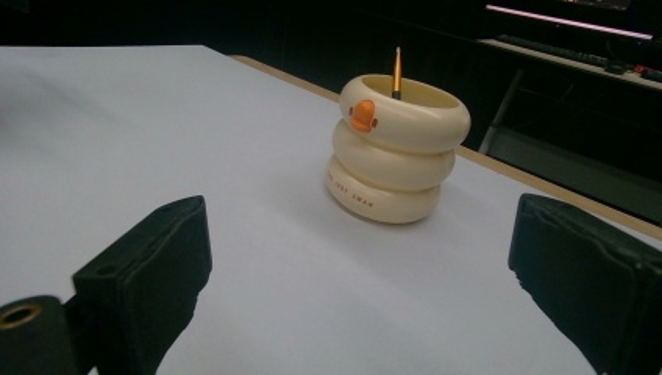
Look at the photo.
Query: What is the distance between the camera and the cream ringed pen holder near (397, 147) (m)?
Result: 0.240
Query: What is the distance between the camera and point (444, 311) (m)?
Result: 0.211
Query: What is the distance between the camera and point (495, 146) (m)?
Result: 1.689
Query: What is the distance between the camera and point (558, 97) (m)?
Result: 1.552
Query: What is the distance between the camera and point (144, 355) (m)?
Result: 0.062
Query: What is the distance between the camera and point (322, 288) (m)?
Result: 0.211
